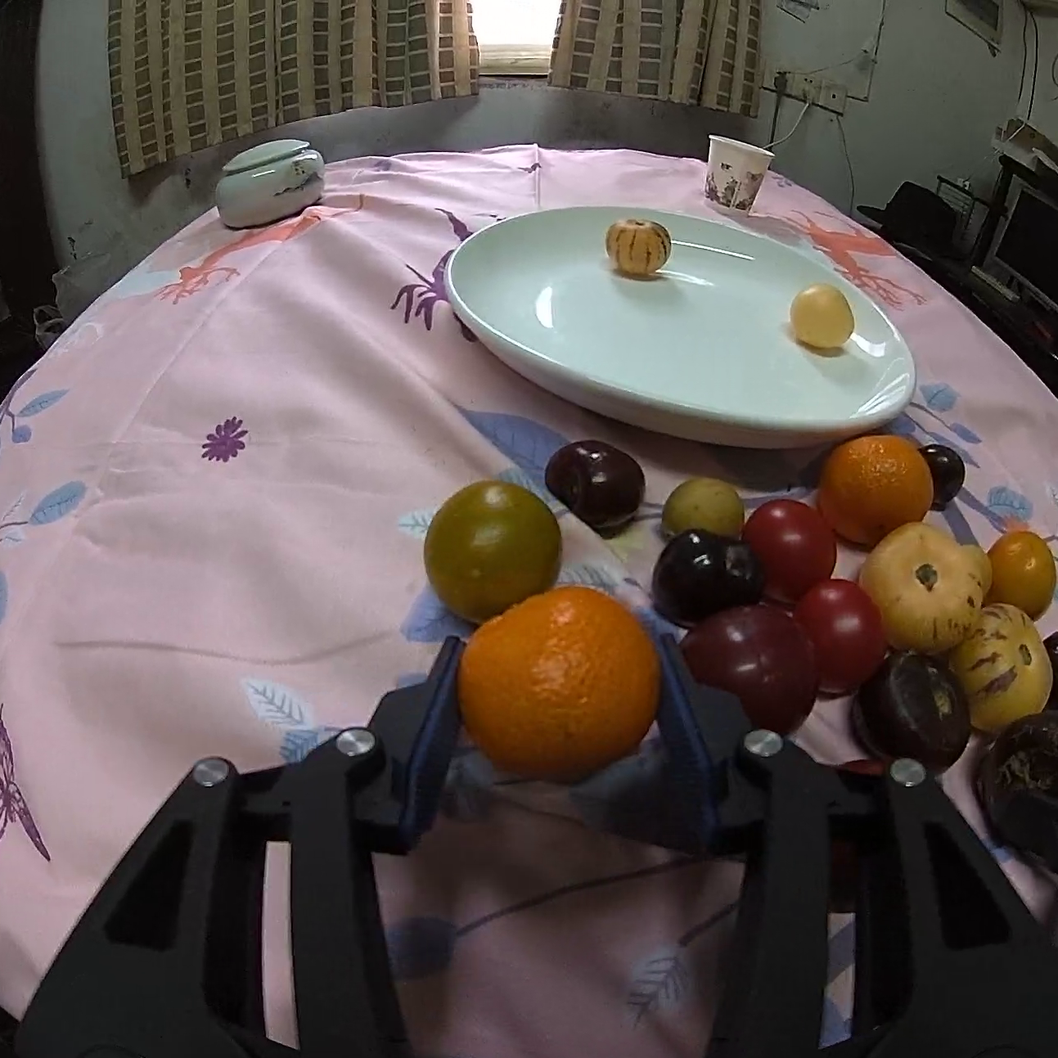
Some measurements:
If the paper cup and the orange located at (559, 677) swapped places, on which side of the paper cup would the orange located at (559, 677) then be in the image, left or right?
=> Right
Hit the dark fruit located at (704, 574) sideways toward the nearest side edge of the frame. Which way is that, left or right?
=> Right
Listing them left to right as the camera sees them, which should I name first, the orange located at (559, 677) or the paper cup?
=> The orange
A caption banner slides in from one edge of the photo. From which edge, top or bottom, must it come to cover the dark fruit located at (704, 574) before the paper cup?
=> Bottom
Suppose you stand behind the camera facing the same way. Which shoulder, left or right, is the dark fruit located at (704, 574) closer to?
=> Right
